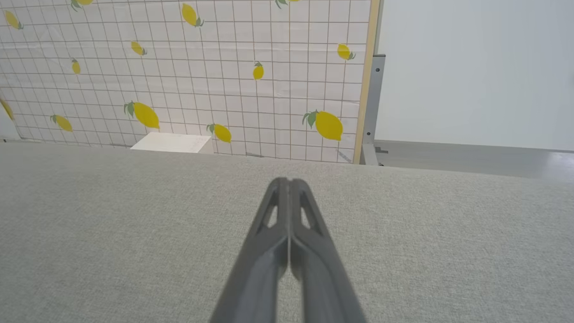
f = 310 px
- the surface at (46, 23) farther than the surface at (140, 194) by: 54.3 cm
- the surface at (216, 95) farther than the surface at (209, 308) by: 70.5 cm
- the surface at (200, 119) farther than the surface at (207, 207) by: 65.0 cm
- depth of the surface at (144, 134): 107.2 cm
- dist the surface at (140, 194) to the surface at (200, 119): 66.1 cm
